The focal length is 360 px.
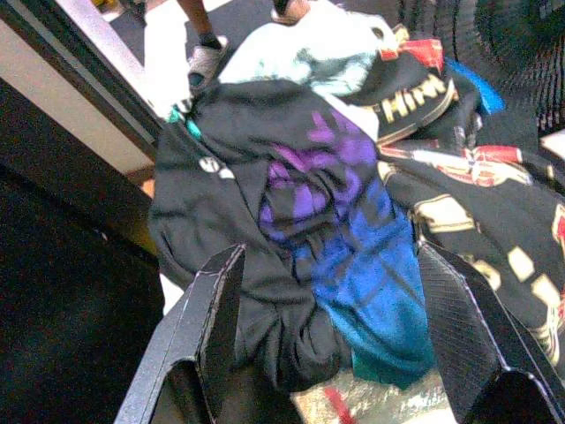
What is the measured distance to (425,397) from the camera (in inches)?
19.48

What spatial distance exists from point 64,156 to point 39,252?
4.64 inches

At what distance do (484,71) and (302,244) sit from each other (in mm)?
328

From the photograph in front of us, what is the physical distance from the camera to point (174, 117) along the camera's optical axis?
1.077 ft

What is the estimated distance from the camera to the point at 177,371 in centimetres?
6.7

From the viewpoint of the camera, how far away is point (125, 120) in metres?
1.03

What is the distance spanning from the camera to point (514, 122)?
259 millimetres

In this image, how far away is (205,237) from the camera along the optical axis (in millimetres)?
280

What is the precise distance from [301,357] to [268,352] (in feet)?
0.08

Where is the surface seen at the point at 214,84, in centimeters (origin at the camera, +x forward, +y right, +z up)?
(31.9, -6.4, 11.3)

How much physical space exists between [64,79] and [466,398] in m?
1.06

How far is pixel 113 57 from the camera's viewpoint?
104.3 centimetres

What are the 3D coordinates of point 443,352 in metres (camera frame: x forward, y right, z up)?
(0.093, 0.040, -0.036)

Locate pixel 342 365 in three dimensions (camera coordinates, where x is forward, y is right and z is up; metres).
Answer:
(0.222, 0.034, -0.093)

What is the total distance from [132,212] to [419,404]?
457mm

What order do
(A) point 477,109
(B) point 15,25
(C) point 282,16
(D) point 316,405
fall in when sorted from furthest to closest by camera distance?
(C) point 282,16 > (B) point 15,25 > (D) point 316,405 > (A) point 477,109

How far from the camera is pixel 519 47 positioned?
417 millimetres

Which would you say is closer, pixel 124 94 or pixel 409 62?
pixel 409 62

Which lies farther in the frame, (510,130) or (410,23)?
(410,23)

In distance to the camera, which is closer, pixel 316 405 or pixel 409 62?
pixel 409 62

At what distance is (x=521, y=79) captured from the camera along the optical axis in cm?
44.3

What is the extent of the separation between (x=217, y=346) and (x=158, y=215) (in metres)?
0.26

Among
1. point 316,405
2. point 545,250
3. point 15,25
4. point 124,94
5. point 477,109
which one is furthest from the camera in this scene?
point 124,94
